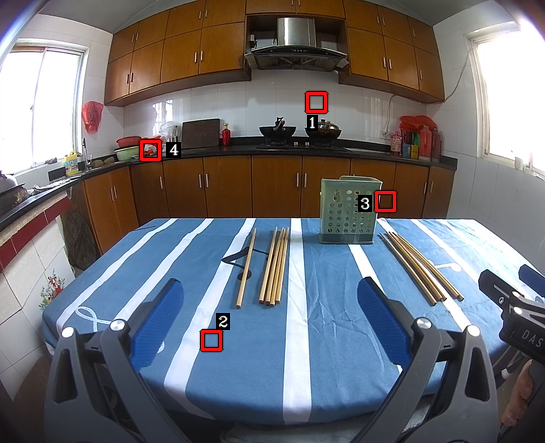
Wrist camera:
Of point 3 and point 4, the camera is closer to point 3.
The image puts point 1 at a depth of 1.80 metres.
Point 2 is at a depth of 0.22 metres.
